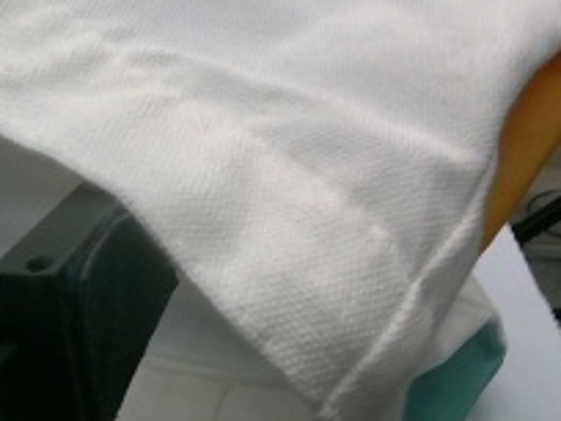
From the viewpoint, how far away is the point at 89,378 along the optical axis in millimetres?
77

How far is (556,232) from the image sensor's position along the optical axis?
1600 millimetres

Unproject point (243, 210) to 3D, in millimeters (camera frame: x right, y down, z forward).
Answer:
(-5, 0, 84)

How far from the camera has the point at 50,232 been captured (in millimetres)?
81

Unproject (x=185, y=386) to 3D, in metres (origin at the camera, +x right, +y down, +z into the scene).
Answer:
(-0.037, 0.070, 0.248)

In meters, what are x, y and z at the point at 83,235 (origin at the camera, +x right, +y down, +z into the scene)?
(-0.025, 0.003, 0.079)

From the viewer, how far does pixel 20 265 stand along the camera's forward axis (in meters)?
0.073

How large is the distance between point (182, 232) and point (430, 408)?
186 mm

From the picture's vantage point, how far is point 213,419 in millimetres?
239

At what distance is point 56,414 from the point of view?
0.077 m

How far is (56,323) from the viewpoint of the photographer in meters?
0.072

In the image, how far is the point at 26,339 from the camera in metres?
0.073

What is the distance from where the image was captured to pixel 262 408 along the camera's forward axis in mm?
242
